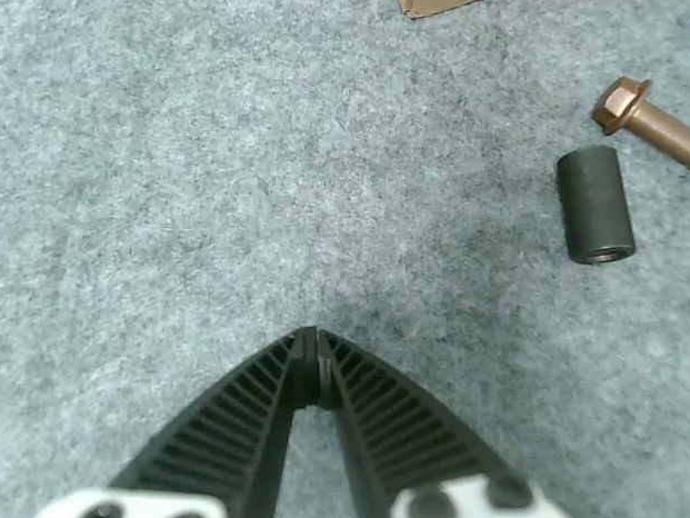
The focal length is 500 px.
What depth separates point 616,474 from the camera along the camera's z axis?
147mm

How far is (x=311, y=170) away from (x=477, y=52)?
0.077 m

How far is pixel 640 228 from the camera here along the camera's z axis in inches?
6.60

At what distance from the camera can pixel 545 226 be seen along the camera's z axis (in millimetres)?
168

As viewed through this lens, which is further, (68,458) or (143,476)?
(68,458)

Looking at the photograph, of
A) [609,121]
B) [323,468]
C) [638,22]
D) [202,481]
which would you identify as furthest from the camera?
[638,22]

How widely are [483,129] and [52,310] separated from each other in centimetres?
15.6

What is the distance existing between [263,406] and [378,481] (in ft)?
0.097

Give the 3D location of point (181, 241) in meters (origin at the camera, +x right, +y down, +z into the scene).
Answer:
(-0.054, -0.006, 0.166)

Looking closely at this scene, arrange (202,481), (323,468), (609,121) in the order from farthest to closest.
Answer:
1. (609,121)
2. (323,468)
3. (202,481)

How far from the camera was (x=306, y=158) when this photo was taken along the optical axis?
0.573 feet

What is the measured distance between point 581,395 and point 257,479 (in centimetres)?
11.1

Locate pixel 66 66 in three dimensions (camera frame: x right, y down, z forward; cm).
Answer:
(-10.2, -7.1, 18.5)

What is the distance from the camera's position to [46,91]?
182 millimetres

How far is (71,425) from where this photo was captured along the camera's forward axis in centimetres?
15.0

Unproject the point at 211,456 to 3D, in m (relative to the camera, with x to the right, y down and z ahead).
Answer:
(-0.023, 0.034, 0.087)

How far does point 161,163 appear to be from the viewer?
17.4 cm

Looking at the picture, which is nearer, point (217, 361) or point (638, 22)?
point (217, 361)

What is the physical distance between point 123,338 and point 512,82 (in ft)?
0.523

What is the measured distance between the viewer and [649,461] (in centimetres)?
14.8

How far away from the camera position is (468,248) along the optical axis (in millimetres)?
166

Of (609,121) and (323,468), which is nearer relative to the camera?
(323,468)

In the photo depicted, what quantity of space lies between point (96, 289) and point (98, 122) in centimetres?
6.1
